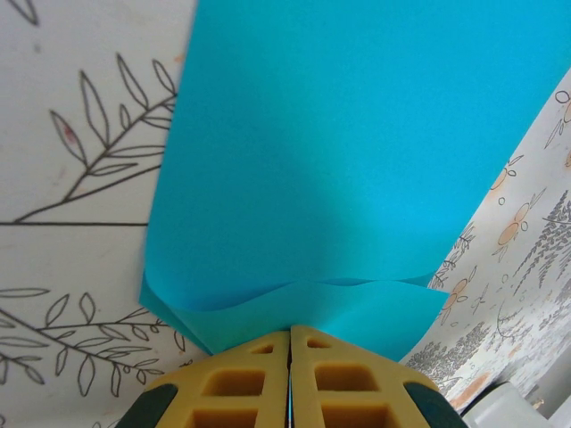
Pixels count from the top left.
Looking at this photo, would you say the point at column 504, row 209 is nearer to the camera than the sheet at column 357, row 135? no
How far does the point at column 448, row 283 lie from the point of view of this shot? 13.5 cm
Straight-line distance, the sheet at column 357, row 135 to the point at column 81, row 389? 7.2 cm
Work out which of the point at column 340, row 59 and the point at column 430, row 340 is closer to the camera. the point at column 340, row 59
